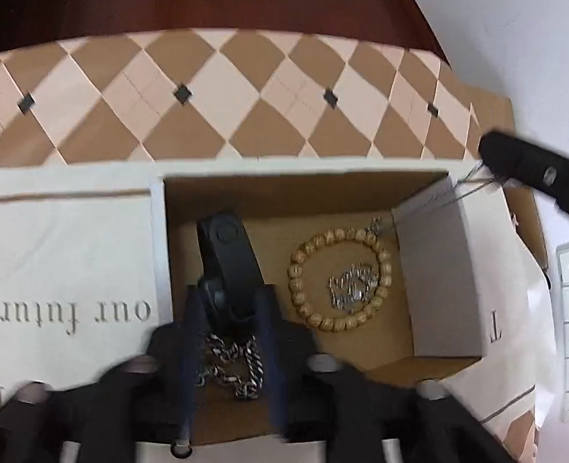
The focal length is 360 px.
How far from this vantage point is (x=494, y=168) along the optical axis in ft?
0.446

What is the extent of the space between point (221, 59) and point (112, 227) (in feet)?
0.516

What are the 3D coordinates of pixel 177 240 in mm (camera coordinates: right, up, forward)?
(-66, -6, 214)

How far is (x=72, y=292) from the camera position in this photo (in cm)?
18.7

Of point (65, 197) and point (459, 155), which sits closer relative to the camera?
point (65, 197)

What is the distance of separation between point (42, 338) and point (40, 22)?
2.998 feet

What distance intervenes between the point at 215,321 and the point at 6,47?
92.2 cm

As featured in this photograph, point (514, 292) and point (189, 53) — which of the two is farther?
point (514, 292)

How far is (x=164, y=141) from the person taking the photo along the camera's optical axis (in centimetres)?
22.8

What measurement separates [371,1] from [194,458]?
1339 millimetres

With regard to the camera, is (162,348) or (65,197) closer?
(162,348)

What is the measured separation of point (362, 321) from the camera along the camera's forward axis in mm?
235

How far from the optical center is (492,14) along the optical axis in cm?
74.2

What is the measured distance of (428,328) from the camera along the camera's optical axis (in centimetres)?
23.7

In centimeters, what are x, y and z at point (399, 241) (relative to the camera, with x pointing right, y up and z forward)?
(8.9, -0.9, 26.6)

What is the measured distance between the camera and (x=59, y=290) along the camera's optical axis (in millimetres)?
184

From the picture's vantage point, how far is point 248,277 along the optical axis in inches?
6.84

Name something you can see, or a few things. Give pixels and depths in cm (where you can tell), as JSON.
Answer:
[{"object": "black clip", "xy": [229, 255], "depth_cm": 17.1}, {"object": "open cardboard box", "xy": [439, 290], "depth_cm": 22.7}, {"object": "wooden bead bracelet", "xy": [302, 272]}, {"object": "thick silver chain", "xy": [232, 357]}, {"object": "necklace", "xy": [451, 196]}, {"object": "silver trinket", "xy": [351, 287], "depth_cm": 24.5}]
